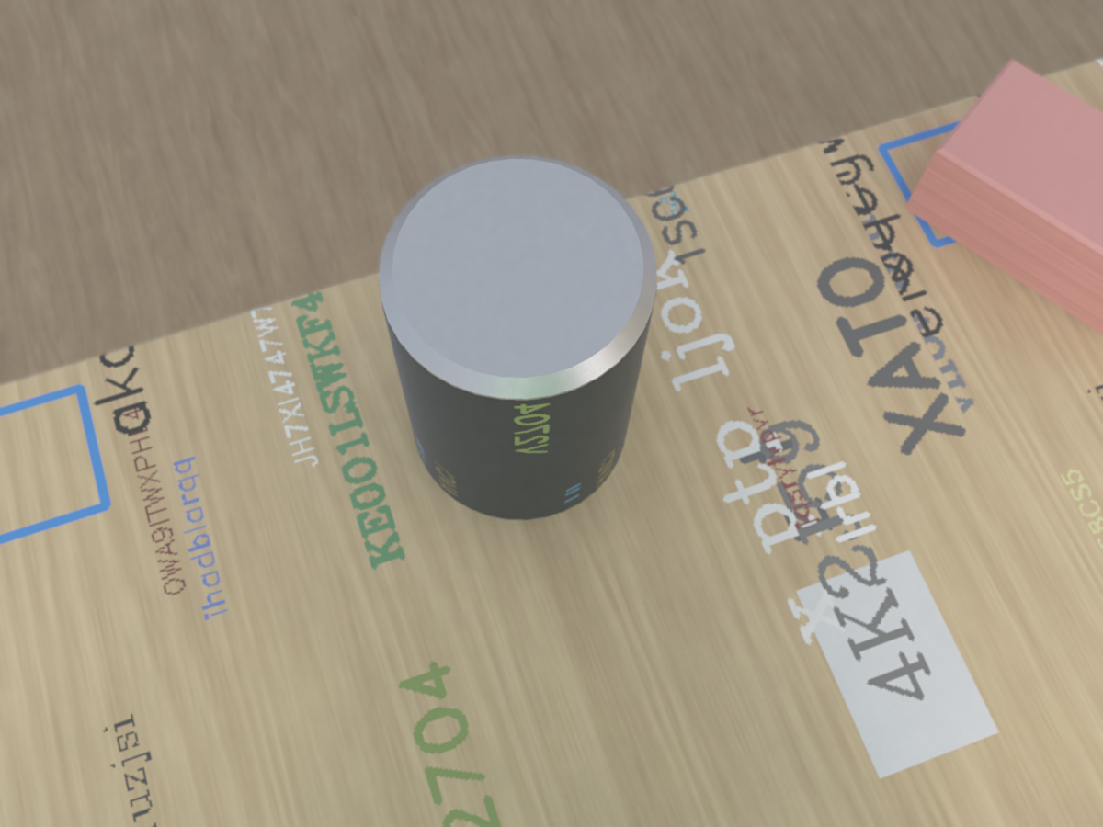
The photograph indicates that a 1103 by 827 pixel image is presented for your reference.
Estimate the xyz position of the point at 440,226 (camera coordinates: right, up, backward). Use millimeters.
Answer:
(-29, 50, -309)

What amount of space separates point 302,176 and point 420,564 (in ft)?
3.651

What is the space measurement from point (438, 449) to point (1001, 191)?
8.49 inches

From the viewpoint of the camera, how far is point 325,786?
0.358m

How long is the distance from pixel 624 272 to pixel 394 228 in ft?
0.206

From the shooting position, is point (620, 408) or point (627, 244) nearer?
point (627, 244)

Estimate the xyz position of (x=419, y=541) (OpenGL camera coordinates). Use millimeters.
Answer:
(-44, -43, -389)

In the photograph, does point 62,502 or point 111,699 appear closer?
point 111,699

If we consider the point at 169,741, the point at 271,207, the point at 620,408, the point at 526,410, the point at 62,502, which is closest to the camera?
the point at 526,410

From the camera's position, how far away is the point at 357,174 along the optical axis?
141.7cm

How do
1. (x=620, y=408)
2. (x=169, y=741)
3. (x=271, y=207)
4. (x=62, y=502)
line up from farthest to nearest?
(x=271, y=207) → (x=62, y=502) → (x=169, y=741) → (x=620, y=408)

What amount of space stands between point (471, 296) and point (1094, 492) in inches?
9.36

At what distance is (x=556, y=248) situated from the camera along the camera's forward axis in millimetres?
307

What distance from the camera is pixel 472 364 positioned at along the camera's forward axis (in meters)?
0.293

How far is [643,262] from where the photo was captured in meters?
0.306

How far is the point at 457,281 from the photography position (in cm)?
30.2

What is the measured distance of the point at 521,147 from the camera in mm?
1437

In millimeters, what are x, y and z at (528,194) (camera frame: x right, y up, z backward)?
(-6, 59, -313)

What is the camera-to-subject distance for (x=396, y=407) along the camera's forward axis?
0.408m

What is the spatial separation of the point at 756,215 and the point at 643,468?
112mm

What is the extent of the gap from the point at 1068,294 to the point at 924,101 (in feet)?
3.778

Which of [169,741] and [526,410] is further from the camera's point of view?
[169,741]

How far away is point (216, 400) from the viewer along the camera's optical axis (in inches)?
16.04
